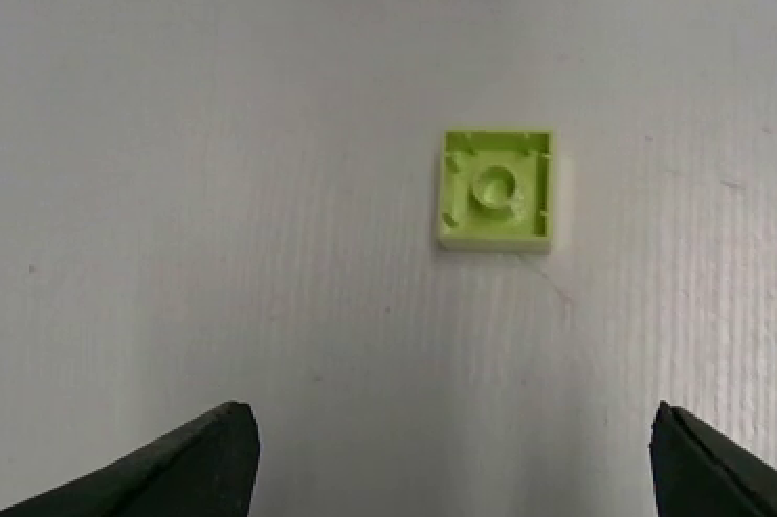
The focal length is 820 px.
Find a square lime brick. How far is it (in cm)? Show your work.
Pixel: (497, 174)
Edges: (494, 249), (498, 130)
Apparent size = √((498 - 494)² + (249 - 130)²) = 119 px
Actual size ≈ 3.3 cm
Depth = focal length · actual size / apparent size = 820 · 3.3 / 119 = 22.7 cm
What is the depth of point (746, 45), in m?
0.24
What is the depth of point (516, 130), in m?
0.23
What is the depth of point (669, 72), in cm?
24.5
